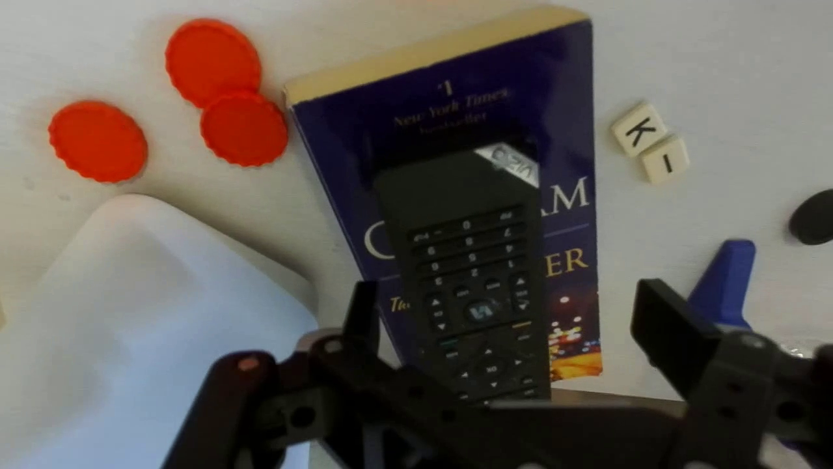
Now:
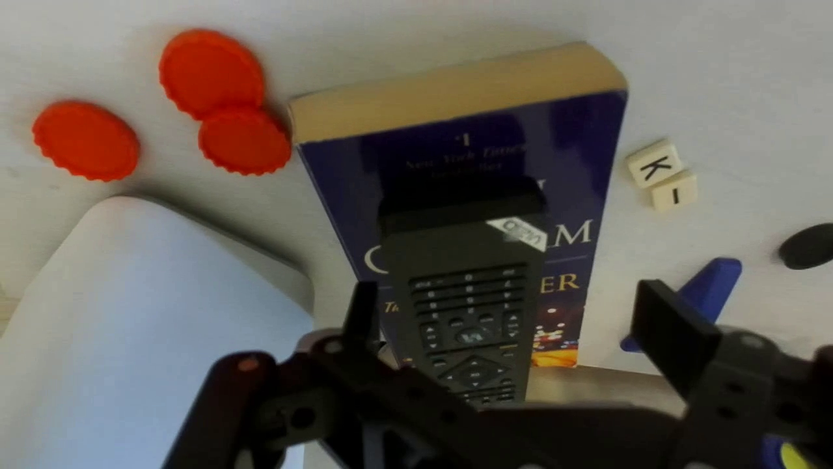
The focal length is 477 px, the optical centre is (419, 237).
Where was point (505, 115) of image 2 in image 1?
[482, 57]
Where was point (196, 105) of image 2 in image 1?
[198, 93]
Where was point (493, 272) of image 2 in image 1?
[491, 218]
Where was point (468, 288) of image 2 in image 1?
[468, 240]
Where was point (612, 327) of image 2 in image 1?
hidden
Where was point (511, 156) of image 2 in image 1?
[493, 103]
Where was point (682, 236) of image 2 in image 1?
[686, 215]
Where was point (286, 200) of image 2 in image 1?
[286, 197]
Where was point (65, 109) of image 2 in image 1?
[78, 108]
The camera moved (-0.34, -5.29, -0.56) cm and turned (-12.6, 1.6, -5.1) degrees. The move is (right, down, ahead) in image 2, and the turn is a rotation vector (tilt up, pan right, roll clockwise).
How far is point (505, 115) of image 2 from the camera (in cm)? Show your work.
Same point in image 1: (482, 57)
Lens distortion: small
With the camera's turn undone = (482, 57) rotated by (12.6, -1.6, 5.1) degrees = (498, -68)
Disparity in y = -68 - 115 = -183 px
Pixels from centre = -68 - 237 = -305 px
Depth = (focal length * move down - pixels from centre * move ahead) / disparity = (477 * (-5.29) - (-305) * (-0.56)) / (-183) = (-2523.33 - 170.8) / (-183) = -2694.13 / (-183) = 14.7 cm
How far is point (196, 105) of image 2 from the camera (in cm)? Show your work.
Same point in image 1: (198, 93)
Lens distortion: small
With the camera's turn undone = (198, 93) rotated by (12.6, -1.6, 5.1) degrees = (178, -58)
Disparity in y = -58 - 105 = -163 px
Pixels from centre = -58 - 237 = -295 px
Depth = (focal length * move down - pixels from centre * move ahead) / disparity = (477 * (-5.29) - (-295) * (-0.56)) / (-163) = (-2523.33 - 165.2) / (-163) = -2688.53 / (-163) = 16.5 cm
